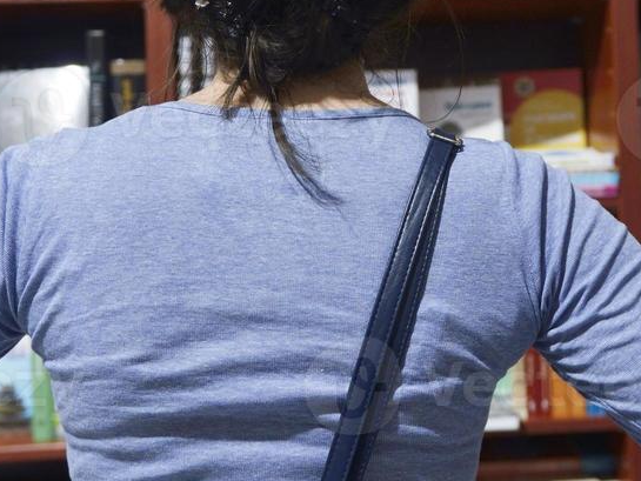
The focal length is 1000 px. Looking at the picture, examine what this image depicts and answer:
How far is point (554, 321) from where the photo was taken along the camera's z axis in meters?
0.72

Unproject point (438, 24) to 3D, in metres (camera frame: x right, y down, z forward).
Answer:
(0.25, -0.46, 2.08)

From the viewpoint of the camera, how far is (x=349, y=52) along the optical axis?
73 centimetres

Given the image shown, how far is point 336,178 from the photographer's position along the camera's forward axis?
0.69 metres

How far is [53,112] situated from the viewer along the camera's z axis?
195cm

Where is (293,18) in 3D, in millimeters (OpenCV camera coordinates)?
(-18, -157, 704)

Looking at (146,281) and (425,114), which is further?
(425,114)

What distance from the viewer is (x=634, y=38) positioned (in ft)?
5.85

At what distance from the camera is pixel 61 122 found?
1937mm

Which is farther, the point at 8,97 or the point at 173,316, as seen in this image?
the point at 8,97

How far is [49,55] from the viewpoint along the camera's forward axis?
217 cm

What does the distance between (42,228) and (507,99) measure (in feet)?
4.70

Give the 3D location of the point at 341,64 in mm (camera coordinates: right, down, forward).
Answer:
(16, -130, 730)

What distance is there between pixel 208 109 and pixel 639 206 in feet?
4.17

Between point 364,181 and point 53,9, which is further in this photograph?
point 53,9

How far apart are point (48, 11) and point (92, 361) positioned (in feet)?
4.64

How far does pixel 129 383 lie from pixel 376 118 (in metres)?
0.25

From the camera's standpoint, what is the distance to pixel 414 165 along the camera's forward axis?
2.28 feet

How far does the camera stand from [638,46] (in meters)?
1.79

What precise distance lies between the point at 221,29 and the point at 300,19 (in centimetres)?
6

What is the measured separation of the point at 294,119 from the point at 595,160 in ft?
4.07
